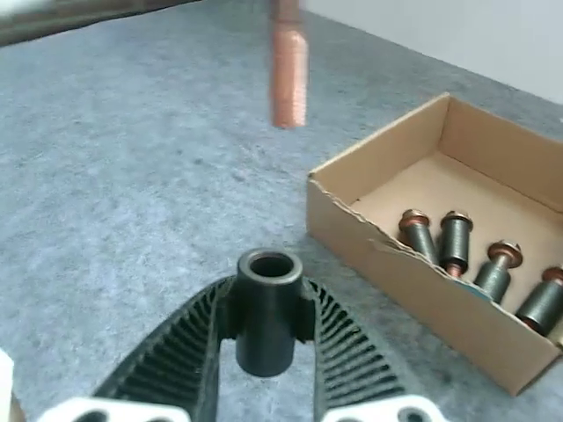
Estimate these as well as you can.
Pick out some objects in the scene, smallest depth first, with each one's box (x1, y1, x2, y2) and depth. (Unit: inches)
1. black cylinder with copper bolt: [515, 265, 563, 336], 8.4 in
2. black cylinder with copper bolt: [474, 240, 523, 303], 8.9 in
3. black cylinder with copper bolt: [439, 211, 473, 277], 9.9 in
4. black cylinder with copper bolt: [398, 209, 438, 265], 10.0 in
5. cardboard box: [307, 94, 563, 395], 12.9 in

